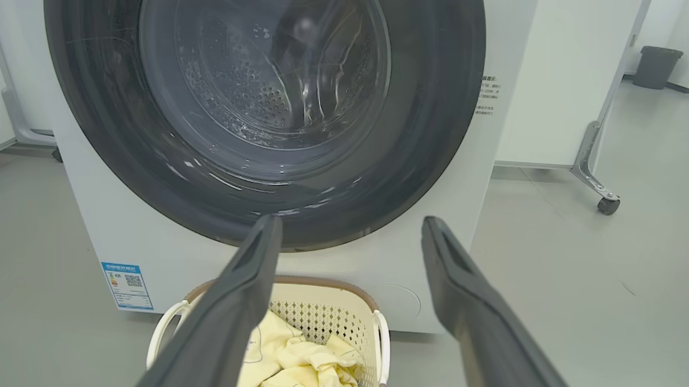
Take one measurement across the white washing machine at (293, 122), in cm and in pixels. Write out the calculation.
Physical size ~ 57.0 cm
Edges: (52, 122), (502, 122)
Apparent size = 502 - 52 = 450 px
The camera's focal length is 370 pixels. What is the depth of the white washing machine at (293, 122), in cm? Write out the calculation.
Distance = focal length * physical size / apparent size = 370 * 57.0 / 450 = 46.9 cm
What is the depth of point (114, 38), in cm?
40.5
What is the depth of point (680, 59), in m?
2.910
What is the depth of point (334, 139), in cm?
48.3
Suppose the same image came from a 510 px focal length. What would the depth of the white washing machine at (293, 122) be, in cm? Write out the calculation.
Distance = focal length * physical size / apparent size = 510 * 57.0 / 450 = 64.6 cm
